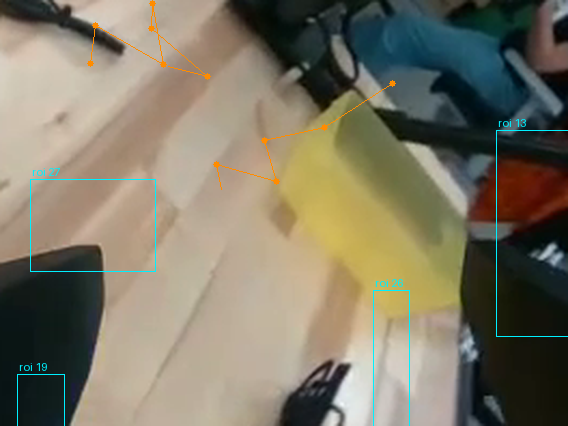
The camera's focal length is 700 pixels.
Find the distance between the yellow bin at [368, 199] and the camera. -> 58.6 centimetres
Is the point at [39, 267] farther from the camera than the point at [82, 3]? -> no
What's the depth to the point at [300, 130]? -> 69.5 centimetres
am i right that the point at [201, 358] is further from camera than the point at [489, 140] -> no
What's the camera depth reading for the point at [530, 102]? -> 207.8 centimetres
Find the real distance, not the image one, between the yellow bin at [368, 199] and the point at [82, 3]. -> 27.8 centimetres
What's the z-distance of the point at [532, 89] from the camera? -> 206.7 centimetres
